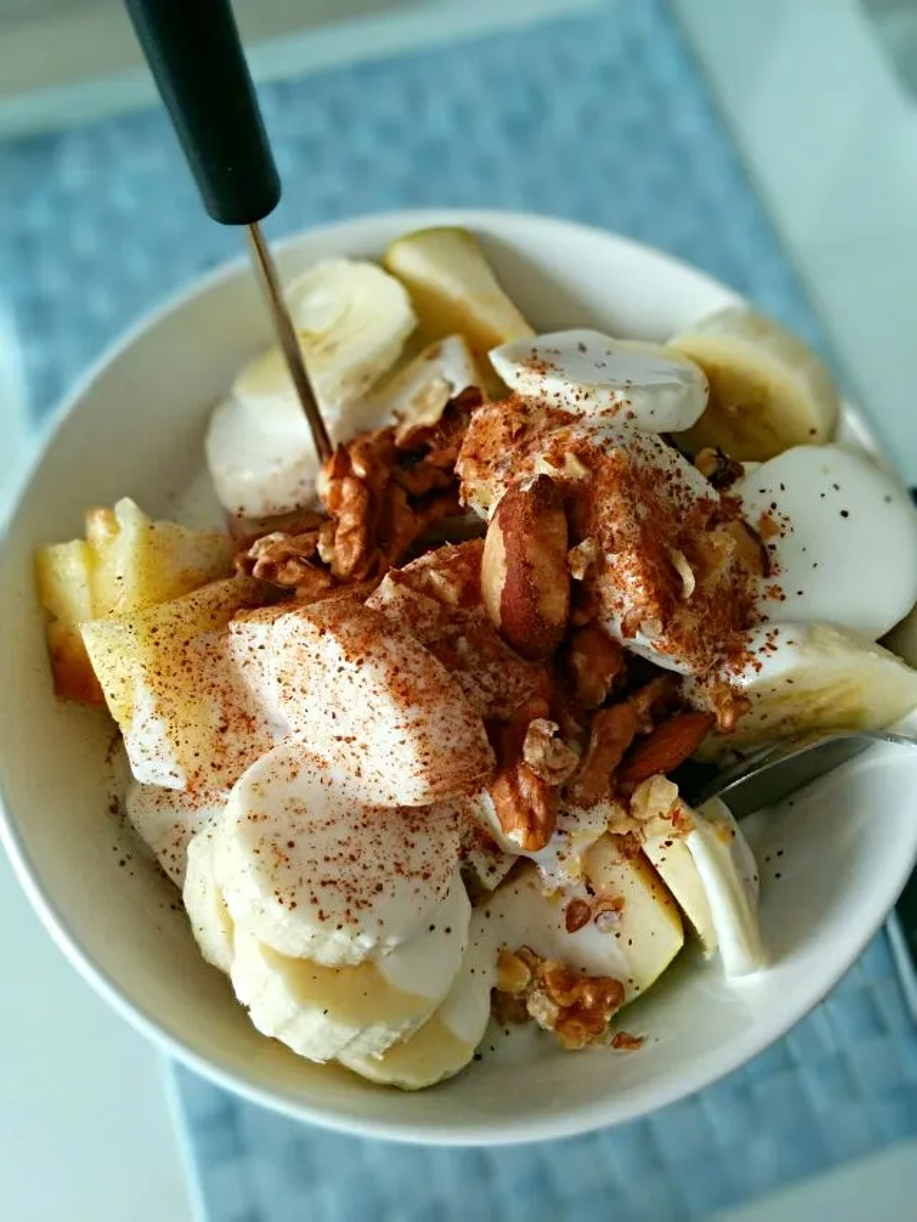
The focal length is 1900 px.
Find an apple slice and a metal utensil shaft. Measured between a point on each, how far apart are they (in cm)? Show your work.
Apple slice: at (181, 688), depth ≈ 30.1 cm
Metal utensil shaft: at (288, 338), depth ≈ 31.5 cm
Offset across the image ≈ 6.0 cm
Depth offset = 31.5 - 30.1 = 1.4 cm
Straight-line distance = √(offset across the image² + depth offset²) = √(6.0² + 1.4²) = 6.2 cm
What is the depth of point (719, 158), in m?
0.416
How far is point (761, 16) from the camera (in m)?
0.441
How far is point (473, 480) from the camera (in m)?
0.306
